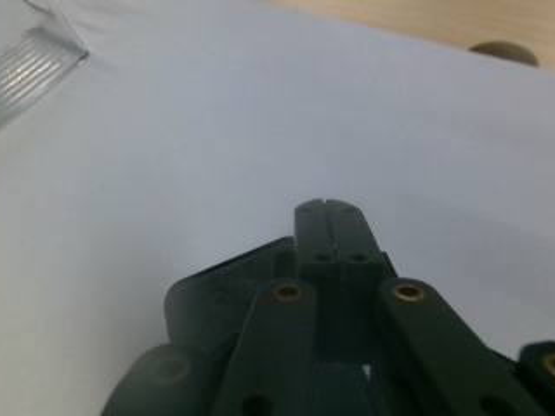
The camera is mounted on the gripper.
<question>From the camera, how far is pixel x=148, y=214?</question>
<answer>About 231 millimeters</answer>
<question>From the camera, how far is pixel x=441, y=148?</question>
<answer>About 211 millimeters</answer>
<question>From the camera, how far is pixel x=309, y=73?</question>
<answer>About 263 millimeters</answer>
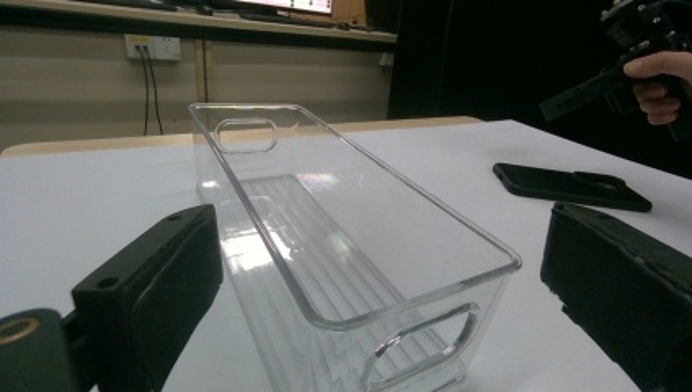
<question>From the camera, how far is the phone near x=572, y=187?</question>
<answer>About 414 millimeters</answer>
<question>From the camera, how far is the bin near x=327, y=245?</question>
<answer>About 267 millimeters</answer>
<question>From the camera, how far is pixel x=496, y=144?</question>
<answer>About 567 millimeters</answer>
